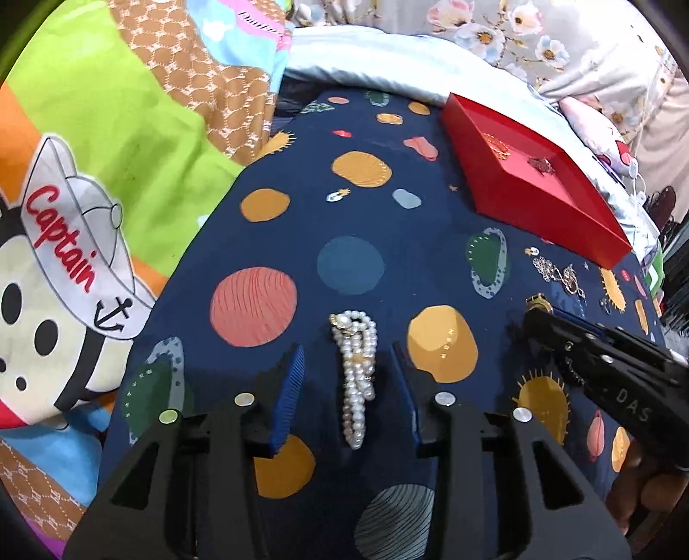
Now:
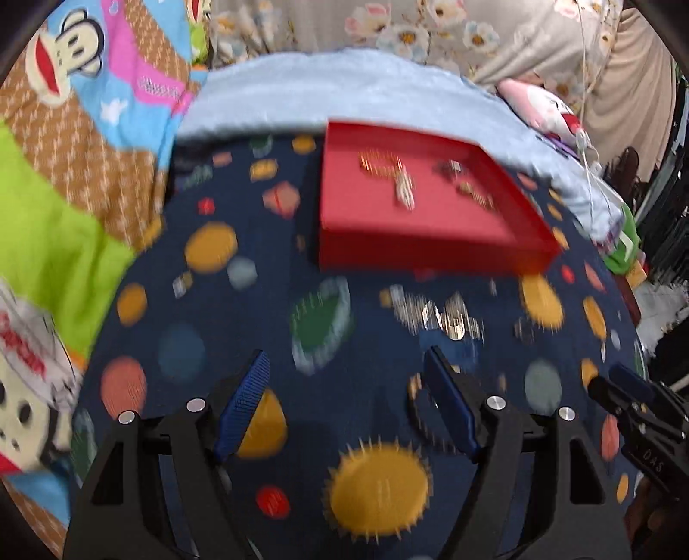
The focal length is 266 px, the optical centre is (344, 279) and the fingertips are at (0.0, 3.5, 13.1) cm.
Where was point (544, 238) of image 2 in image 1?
[620, 236]
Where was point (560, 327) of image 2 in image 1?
[624, 314]
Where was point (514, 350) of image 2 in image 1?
[602, 319]
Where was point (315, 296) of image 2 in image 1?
[479, 234]
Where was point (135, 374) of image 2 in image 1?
[278, 285]
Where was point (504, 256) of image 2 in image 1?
[593, 245]
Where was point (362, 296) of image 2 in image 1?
[513, 245]
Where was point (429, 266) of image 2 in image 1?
[550, 236]
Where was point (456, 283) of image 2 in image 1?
[566, 256]
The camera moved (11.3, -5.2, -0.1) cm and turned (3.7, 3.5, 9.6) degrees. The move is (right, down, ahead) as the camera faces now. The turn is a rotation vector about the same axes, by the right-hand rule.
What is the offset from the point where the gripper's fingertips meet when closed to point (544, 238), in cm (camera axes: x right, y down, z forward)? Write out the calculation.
In image 1: (620, 236)
Lens distortion: too large to triangulate
Estimated depth ~ 22.7 cm
Right of the camera ~ 21.8 cm
Down from the camera ~ -4.5 cm
Offset = (right, down, depth) - fingertips = (21.8, -4.5, 22.7) - (0.0, 3.5, 13.1) = (21.8, -8.0, 9.6) cm
If I closed now, would that point be between the fingertips? no
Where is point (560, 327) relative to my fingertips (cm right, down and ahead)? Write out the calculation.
In image 1: (624, 314)
Lens distortion: too large to triangulate
Estimated depth ~ 20.6 cm
Right of the camera ~ 22.5 cm
Down from the camera ~ 4.9 cm
Offset = (right, down, depth) - fingertips = (22.5, 4.9, 20.6) - (0.0, 3.5, 13.1) = (22.5, 1.4, 7.5) cm
If I closed now, would that point be between the fingertips? no
